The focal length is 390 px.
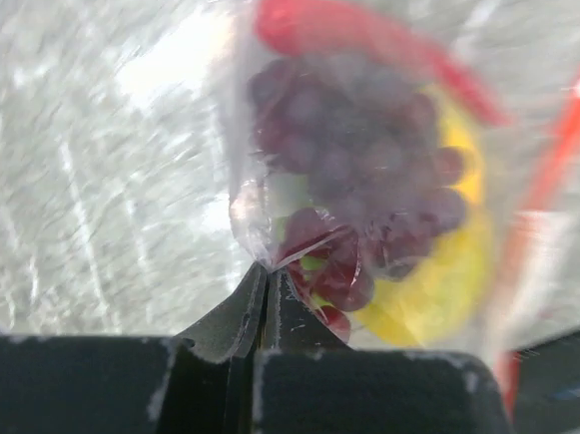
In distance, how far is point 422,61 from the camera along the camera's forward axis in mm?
248

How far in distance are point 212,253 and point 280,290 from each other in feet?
0.614

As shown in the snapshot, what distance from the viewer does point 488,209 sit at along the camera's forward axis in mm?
290

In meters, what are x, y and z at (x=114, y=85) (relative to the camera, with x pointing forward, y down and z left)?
(0.243, -0.082, 0.110)

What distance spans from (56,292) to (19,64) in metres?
0.163

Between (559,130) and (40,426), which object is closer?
(40,426)

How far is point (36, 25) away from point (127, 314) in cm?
20.7

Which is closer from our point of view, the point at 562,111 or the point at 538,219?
the point at 562,111

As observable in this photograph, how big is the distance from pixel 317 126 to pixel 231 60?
2.64 inches

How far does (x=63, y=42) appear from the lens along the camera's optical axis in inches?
9.16

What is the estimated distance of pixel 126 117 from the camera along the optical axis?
25.1cm

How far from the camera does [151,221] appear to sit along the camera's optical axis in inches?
10.98

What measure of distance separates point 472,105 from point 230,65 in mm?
161

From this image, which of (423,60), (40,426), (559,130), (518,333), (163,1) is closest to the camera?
(40,426)

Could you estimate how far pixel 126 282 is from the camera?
0.296m

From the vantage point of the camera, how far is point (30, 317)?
0.303 m

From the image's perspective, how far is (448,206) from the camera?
0.259 metres

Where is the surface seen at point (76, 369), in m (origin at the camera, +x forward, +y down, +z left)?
(0.032, 0.013, 0.018)

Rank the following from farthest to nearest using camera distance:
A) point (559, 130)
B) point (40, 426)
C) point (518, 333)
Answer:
point (518, 333)
point (559, 130)
point (40, 426)

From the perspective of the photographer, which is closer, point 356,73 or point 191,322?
point 356,73

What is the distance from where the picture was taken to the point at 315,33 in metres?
0.238

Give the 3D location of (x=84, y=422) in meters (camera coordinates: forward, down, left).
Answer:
(0.029, 0.016, 0.016)

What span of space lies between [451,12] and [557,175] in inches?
5.57
